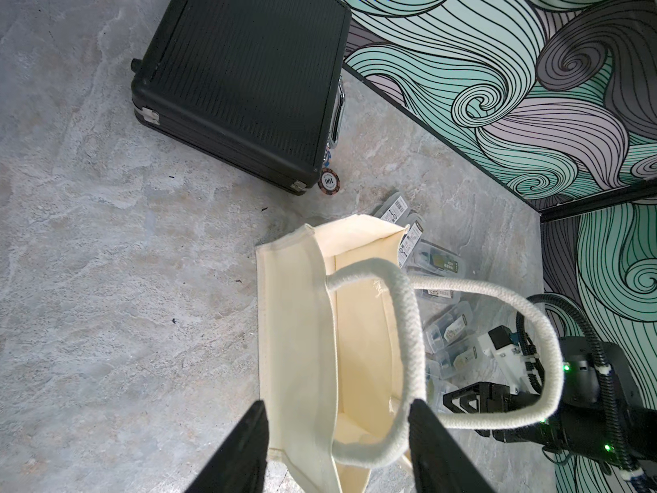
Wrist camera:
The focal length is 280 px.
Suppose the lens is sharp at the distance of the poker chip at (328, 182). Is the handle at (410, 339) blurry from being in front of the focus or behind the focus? in front of the focus
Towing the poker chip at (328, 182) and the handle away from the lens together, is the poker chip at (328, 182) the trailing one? no
